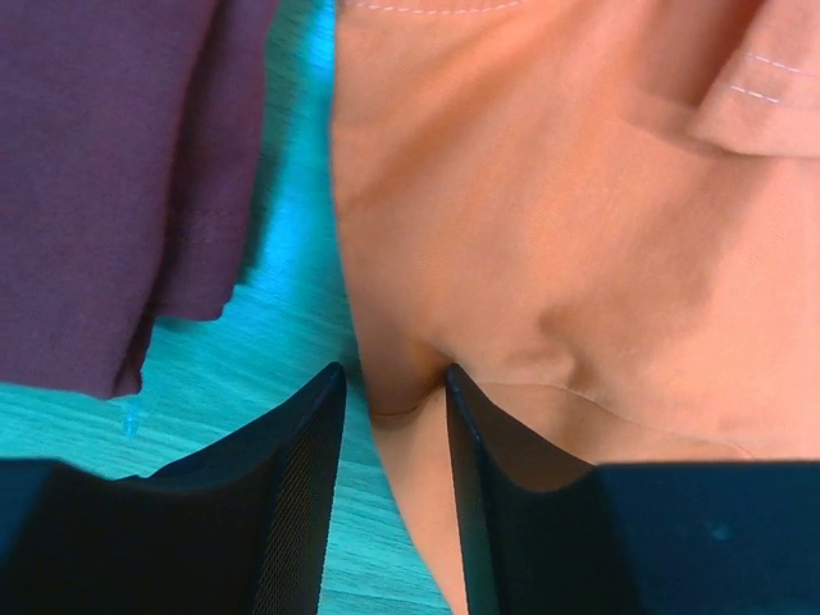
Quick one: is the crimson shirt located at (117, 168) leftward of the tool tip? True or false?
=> true
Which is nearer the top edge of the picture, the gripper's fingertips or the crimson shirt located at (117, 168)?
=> the crimson shirt located at (117, 168)
